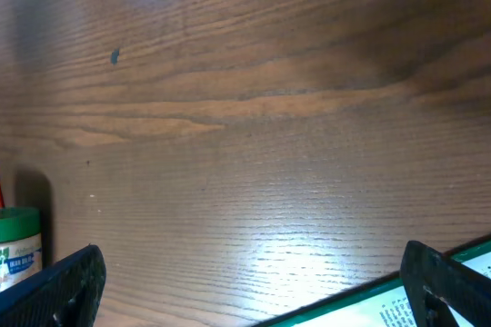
Q: The gripper needs to line up with the green lid; what side-to-side move does that take?
[a] right by 0.24 metres
[b] left by 0.24 metres
A: [b]
Q: What forward advance puts the fingertips level with the green lid?
[a] 0.35 metres
[b] 0.17 metres
[c] 0.08 metres
A: [b]
